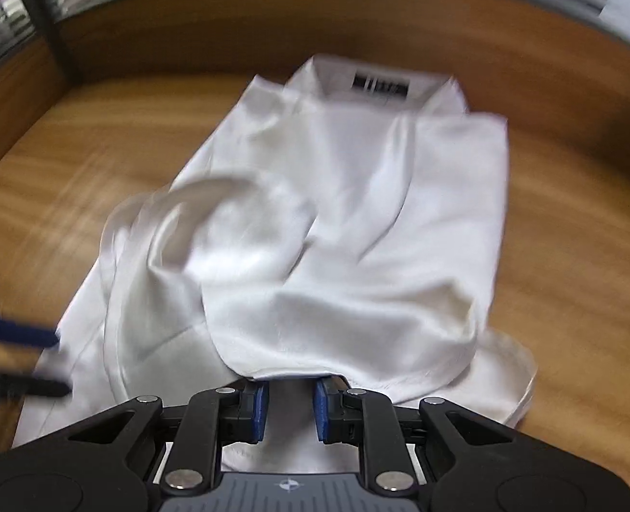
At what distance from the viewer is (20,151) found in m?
0.369

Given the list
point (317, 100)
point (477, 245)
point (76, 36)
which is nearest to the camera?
point (477, 245)

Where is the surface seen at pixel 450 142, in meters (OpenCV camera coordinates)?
(0.100, -0.086, 0.244)

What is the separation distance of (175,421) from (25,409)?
20.0 centimetres

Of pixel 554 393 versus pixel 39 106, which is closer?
pixel 554 393

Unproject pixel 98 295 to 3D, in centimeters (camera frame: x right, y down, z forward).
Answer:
(-14.7, 2.4, 21.2)

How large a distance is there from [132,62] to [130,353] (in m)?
0.439

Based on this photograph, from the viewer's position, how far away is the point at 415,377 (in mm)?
145

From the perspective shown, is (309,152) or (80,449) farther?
(309,152)

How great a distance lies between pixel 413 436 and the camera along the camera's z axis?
0.079 m

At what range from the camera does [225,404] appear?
8.9 cm

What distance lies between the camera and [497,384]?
0.158 metres

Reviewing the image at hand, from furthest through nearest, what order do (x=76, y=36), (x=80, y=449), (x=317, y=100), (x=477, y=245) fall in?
(x=76, y=36) → (x=317, y=100) → (x=477, y=245) → (x=80, y=449)

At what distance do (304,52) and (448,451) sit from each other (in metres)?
0.358

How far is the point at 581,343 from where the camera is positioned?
6.42 inches

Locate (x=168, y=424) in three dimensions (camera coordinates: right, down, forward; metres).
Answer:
(-0.036, 0.041, 0.076)

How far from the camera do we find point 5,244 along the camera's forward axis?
0.266m

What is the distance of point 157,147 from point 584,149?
0.390m

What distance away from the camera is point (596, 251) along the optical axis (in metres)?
0.194

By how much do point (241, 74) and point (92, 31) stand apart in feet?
0.868

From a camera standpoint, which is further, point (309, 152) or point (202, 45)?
point (202, 45)

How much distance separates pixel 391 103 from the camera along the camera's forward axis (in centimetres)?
28.2

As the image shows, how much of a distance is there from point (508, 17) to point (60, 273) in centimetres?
40.6
